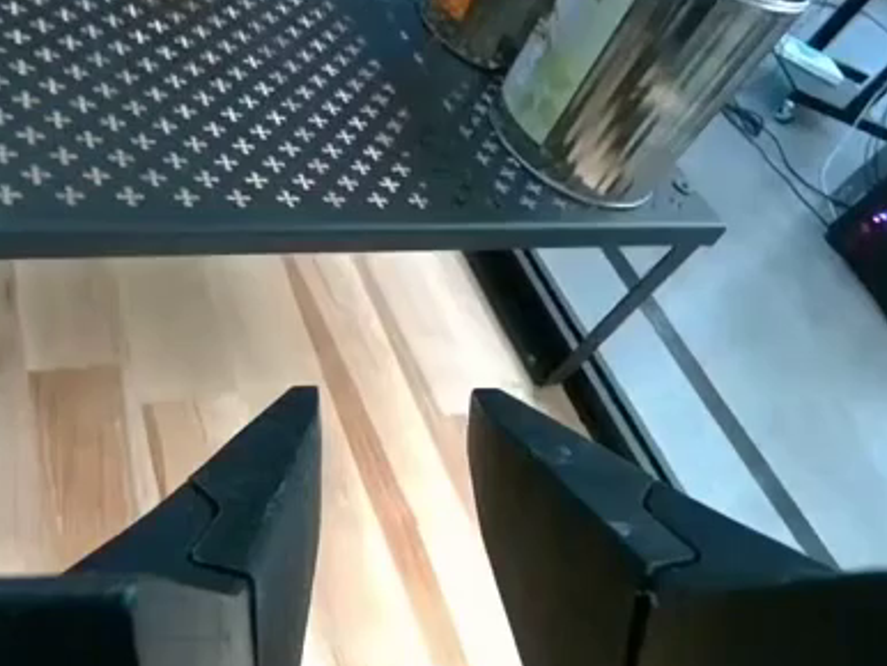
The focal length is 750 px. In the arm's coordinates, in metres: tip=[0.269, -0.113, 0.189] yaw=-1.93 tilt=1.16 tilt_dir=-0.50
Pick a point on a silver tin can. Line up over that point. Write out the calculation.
Silver tin can: at (681, 1)
Where the gripper would land: below the image
Gap right in the image ≈ 0.096 m
Gap up in the image ≈ 0.166 m
Image right, in the arm's axes = (cos(yaw), sin(yaw)) = (cos(-1.93), sin(-1.93)) = (-0.352, -0.936)
Image up, in the arm's axes = (-sin(yaw), cos(yaw)) = (0.936, -0.352)
Move = gap right × image right + gap up × image up = 0.096 × (-0.352, -0.936) + 0.166 × (0.936, -0.352) = (0.122, -0.148) m
New position = tip + move = (0.269, -0.113) + (0.122, -0.148) = (0.391, -0.261) m
Distance to move = √(0.122² + (-0.148)²) = 0.192 m
Already lined up (within 0.02 m)? 0.192 ≥ 0.02, so no
